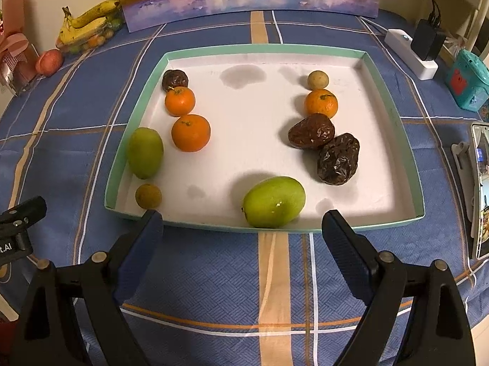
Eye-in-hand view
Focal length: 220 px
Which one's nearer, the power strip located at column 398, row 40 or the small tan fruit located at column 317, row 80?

The small tan fruit

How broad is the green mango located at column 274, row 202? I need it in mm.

48 millimeters

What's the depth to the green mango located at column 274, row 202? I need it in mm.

152 millimeters

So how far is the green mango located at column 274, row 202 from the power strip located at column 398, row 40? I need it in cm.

37.0 centimeters

